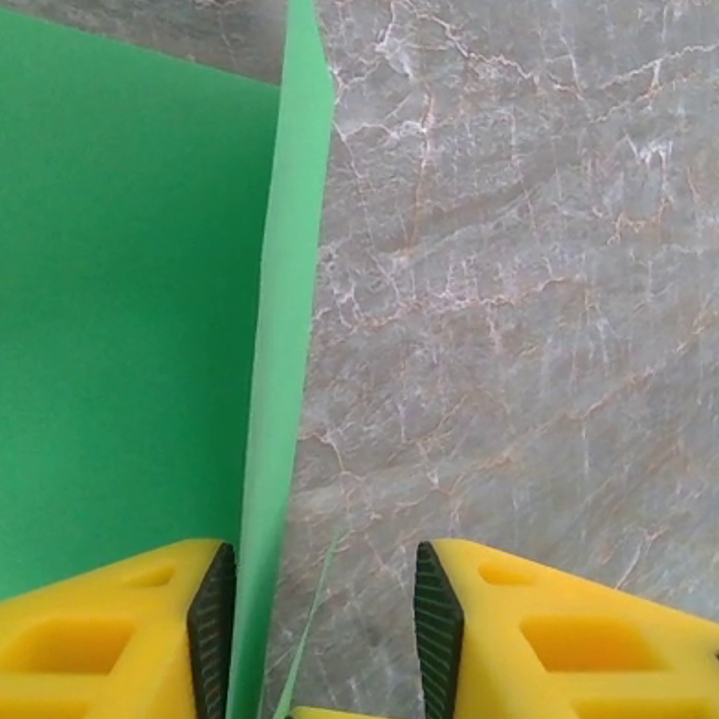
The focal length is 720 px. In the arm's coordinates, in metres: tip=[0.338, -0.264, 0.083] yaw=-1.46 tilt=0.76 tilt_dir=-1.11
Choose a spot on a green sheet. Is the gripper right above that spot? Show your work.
Green sheet: at (90, 210)
Where the gripper would land: (105, 431)
Error right in the image ≈ 0.002 m
Error up in the image ≈ 0.044 m
Image right, in the arm's axes = (cos(yaw), sin(yaw)) = (cos(-1.46), sin(-1.46)) = (0.111, -0.994)
Image up, in the arm's axes = (-sin(yaw), cos(yaw)) = (0.994, 0.111)
Move = error right × image right + error up × image up = 0.002 × (0.111, -0.994) + 0.044 × (0.994, 0.111) = (0.044, 0.003) m
New position = tip + move = (0.338, -0.264) + (0.044, 0.003) = (0.382, -0.261) m
Distance to move = √(0.044² + 0.003²) = 0.044 m
Lined up (within 0.02 m)? 0.044 ≥ 0.02, so no
